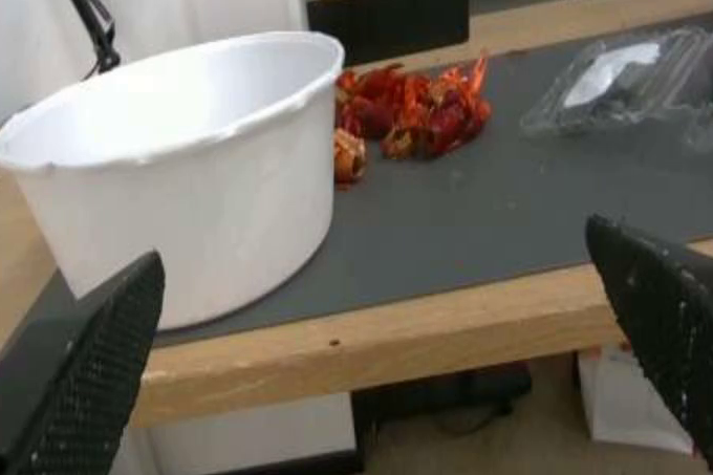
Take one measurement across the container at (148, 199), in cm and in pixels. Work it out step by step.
Real size ≈ 16.7 cm
Edge pixels: (45, 238), (331, 131)
Size in the image = √((331 − 45)² + (238 − 131)²) = 305 px
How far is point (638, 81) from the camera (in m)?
0.439
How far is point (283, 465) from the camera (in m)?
1.233
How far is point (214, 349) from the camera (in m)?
0.271
